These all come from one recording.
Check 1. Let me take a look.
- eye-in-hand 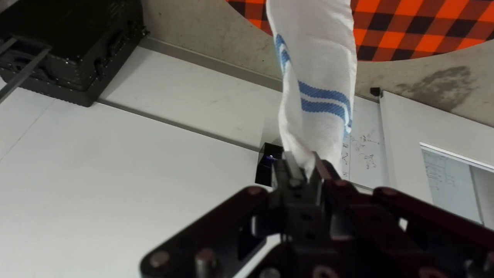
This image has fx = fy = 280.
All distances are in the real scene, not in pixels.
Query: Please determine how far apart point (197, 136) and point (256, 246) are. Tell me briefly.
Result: Looks like 1.33 meters.
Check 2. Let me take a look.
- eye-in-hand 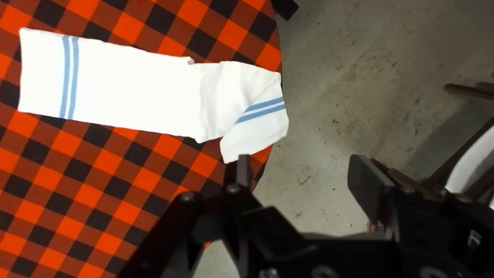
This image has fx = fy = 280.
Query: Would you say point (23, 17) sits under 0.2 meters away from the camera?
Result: No
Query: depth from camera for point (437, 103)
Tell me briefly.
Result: Somewhere near 1.41 meters.
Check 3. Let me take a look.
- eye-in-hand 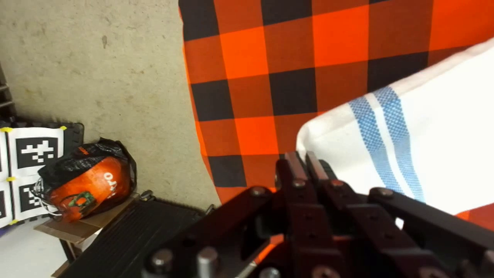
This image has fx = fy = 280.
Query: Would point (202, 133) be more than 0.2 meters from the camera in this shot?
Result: Yes
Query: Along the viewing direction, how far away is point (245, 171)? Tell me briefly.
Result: Depth: 0.31 meters.
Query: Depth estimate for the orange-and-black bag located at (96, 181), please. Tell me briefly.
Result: 1.24 meters.
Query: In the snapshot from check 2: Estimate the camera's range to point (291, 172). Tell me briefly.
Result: Depth: 1.40 meters.
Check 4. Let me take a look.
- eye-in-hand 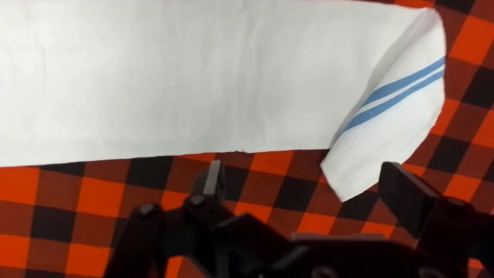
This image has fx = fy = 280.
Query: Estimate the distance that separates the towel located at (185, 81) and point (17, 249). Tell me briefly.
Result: Just about 0.26 meters.
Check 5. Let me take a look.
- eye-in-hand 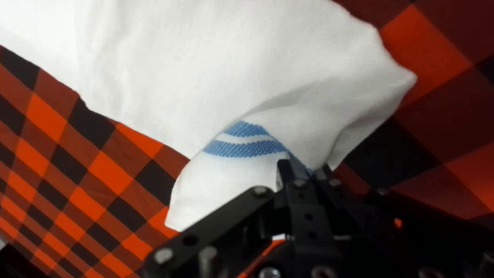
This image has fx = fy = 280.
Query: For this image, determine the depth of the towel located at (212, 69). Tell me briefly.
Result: About 0.17 meters.
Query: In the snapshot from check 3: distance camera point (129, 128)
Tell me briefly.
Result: It's 1.33 meters away.
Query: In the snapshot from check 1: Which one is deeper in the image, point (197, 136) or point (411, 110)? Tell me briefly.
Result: Point (411, 110) is the more distant one.
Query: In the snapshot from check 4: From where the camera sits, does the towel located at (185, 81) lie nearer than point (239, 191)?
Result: Yes
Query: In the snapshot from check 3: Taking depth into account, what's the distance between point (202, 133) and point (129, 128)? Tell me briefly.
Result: It's about 1.14 meters.
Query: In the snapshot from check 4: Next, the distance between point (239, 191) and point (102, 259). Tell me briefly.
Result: Around 0.17 meters, point to point.
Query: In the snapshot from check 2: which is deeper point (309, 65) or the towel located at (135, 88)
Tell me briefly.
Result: Point (309, 65) is the farther one.
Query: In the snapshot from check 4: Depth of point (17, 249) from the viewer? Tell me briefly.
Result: 0.30 meters, roughly.
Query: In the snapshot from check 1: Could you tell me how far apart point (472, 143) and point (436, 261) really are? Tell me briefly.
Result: Somewhere around 1.93 meters.
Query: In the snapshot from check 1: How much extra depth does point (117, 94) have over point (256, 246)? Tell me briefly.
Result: 1.37 meters farther.
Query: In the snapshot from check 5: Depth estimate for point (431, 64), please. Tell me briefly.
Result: The camera is 0.13 meters from point (431, 64).
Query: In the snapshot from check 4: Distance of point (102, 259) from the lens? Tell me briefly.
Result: About 0.32 meters from the camera.
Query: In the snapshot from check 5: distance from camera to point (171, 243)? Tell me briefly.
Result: The depth is 0.09 meters.
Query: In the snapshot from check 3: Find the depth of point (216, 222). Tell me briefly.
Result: I'd estimate 0.10 meters.
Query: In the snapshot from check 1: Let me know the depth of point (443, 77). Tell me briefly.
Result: 1.52 meters, roughly.
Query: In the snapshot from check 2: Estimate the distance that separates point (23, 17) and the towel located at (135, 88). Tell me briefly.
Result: Just about 0.21 meters.
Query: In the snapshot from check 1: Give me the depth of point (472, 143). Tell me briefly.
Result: Roughly 1.58 meters from the viewpoint.
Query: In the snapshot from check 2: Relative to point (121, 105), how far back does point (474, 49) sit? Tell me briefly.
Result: 0.85 meters more distance.
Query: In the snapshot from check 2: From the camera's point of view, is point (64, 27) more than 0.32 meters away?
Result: Yes
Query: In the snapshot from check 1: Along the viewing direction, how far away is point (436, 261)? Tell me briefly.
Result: That's 0.08 meters.
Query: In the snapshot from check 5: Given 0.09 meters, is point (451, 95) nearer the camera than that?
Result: No
